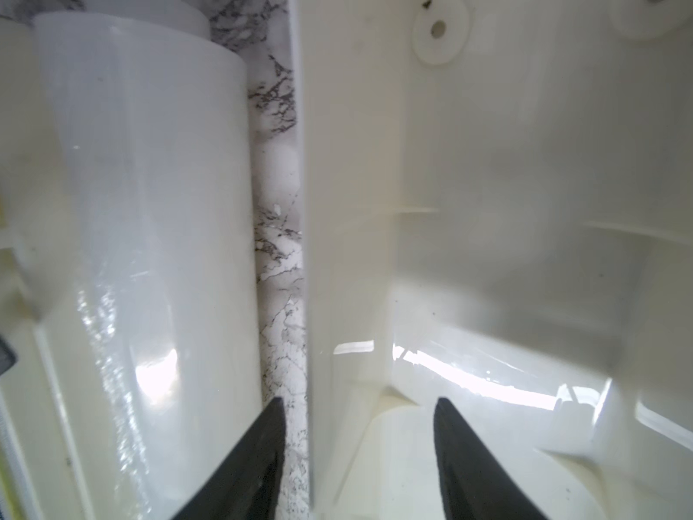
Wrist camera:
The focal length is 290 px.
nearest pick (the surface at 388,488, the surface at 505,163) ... surface at 505,163
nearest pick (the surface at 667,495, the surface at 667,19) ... surface at 667,19
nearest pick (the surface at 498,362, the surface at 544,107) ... surface at 544,107
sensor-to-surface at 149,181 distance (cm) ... 10.5
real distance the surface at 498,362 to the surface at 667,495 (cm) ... 6.7
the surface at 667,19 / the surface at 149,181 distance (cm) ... 16.0
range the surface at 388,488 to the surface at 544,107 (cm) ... 17.9
